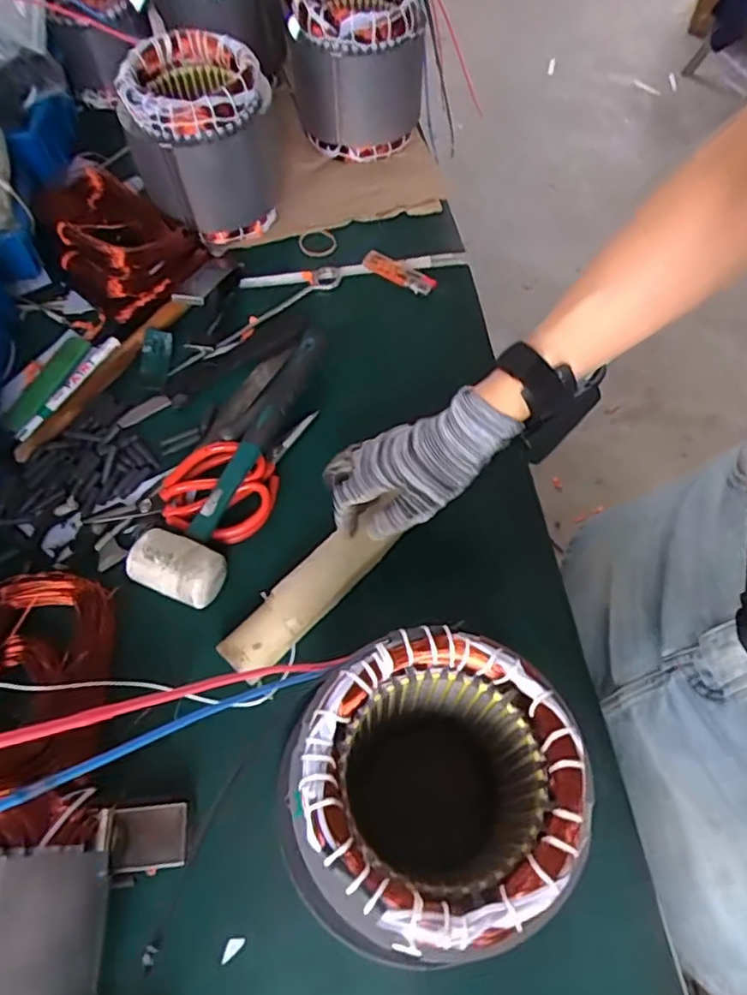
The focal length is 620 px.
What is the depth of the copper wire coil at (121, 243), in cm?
68.3
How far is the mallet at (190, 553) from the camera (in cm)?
56.5
